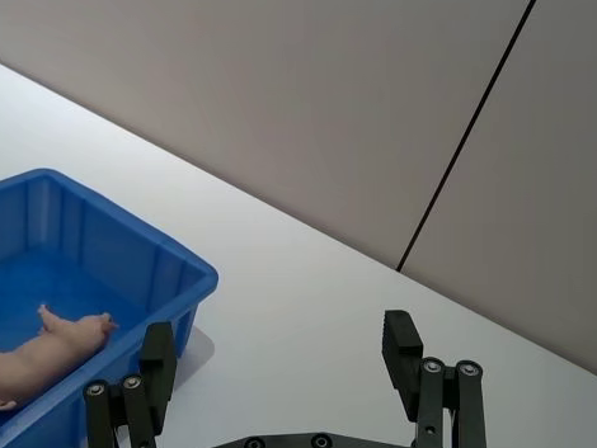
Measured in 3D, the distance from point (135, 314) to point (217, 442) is 0.12 meters.
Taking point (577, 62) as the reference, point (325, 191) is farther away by 0.14 meters.
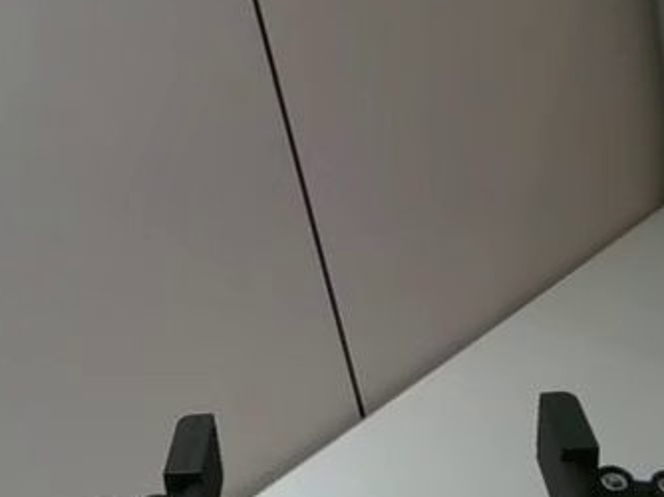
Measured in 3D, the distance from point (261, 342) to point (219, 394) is 0.04 meters.
